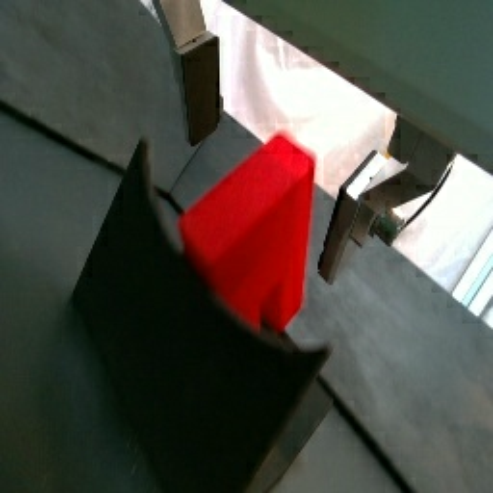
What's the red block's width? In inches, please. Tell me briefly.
2.3 inches

